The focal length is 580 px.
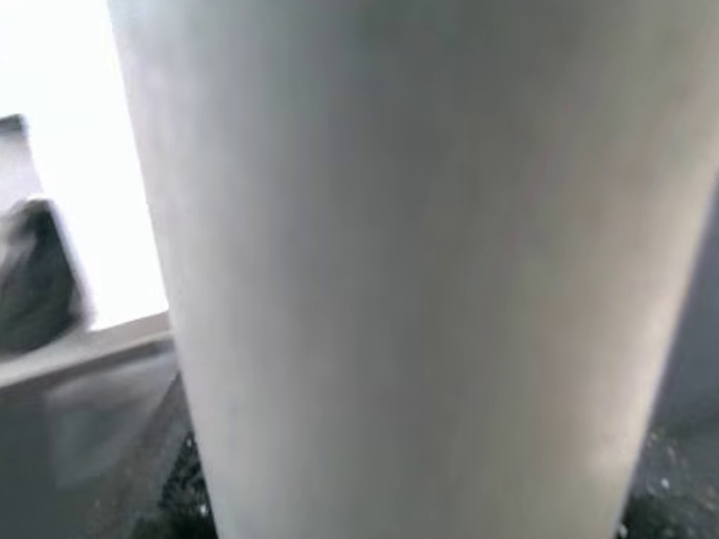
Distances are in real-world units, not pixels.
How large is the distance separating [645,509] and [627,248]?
0.032 meters

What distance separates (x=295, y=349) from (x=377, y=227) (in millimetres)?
13

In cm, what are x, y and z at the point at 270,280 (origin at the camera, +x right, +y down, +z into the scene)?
(-0.7, 0.1, 4.5)

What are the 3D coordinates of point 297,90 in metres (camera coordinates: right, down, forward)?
(-0.004, -0.012, 0.038)

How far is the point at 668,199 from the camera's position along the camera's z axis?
0.046 metres

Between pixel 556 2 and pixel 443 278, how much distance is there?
0.064 ft

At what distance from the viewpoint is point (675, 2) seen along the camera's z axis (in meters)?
0.039

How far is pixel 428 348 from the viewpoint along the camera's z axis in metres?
0.046

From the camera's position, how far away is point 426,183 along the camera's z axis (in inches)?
1.58

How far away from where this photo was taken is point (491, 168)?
0.040 meters

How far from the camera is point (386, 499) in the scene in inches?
2.17

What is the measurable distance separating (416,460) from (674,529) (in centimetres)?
3.0

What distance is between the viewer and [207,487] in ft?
0.196

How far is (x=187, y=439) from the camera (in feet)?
0.213
